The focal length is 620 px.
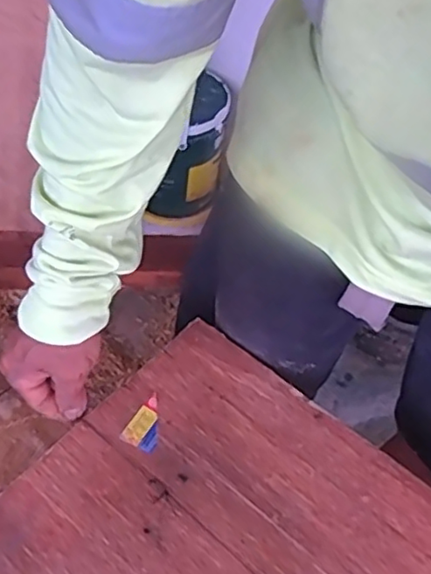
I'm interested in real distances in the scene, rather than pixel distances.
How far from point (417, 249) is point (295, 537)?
230 mm

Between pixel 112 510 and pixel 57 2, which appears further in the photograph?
pixel 112 510

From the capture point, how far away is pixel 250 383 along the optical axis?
1.827ft

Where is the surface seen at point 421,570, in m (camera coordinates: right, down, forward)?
(0.150, 0.209, 0.473)

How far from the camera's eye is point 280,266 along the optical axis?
543mm

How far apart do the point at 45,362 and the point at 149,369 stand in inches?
4.15

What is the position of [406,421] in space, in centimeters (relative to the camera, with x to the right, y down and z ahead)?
(19.7, 14.0, 67.1)

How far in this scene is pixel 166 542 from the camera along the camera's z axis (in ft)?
1.485

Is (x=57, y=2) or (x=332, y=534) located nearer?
(x=57, y=2)

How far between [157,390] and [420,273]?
0.232m

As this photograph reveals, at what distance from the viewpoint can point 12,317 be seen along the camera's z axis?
1193mm

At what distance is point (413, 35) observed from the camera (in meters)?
0.247

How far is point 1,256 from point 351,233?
0.351 m

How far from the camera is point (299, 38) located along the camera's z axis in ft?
1.459

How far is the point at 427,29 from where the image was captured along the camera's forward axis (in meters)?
0.241

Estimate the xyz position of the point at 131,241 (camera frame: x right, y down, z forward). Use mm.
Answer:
(-65, -35, 474)

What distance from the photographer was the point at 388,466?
52.9 cm

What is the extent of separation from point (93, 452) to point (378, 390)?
1.797ft

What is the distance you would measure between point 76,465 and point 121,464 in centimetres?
3.5

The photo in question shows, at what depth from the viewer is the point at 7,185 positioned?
41.86 inches
